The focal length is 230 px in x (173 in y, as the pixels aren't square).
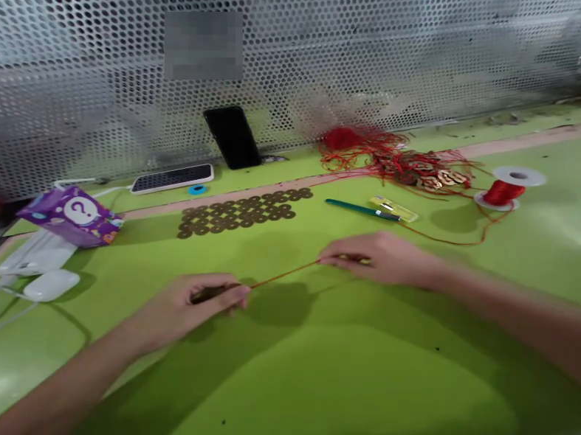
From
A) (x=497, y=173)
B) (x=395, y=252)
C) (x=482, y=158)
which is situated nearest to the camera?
(x=395, y=252)

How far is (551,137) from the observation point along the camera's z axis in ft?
1.561

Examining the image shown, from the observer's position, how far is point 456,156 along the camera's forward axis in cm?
46.2

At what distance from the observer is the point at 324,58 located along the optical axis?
586 millimetres

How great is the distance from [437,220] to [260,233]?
10.50 inches

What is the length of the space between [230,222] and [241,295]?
18.8cm

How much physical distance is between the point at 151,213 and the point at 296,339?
371mm

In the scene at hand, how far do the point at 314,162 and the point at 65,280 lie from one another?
0.477m

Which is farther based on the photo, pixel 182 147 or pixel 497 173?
pixel 182 147

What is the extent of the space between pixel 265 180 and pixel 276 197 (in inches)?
3.19

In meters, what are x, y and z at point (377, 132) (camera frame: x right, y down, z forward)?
(0.237, -0.309, 0.594)

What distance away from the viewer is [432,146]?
0.510 meters

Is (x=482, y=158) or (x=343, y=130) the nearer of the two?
(x=482, y=158)

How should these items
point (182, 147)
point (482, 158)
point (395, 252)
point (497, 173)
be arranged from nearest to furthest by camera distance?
point (395, 252)
point (497, 173)
point (482, 158)
point (182, 147)

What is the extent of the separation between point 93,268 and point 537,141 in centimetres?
90.5

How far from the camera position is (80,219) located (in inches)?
14.26

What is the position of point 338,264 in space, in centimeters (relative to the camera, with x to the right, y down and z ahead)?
(5.0, 6.4, 24.2)

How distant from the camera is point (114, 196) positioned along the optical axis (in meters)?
0.510

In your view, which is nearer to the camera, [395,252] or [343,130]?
[395,252]

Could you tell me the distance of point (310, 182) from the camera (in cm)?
45.4

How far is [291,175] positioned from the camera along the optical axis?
48.5 centimetres

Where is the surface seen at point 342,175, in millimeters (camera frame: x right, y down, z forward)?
(108, -116, 463)

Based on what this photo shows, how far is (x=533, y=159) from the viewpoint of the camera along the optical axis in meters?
0.421
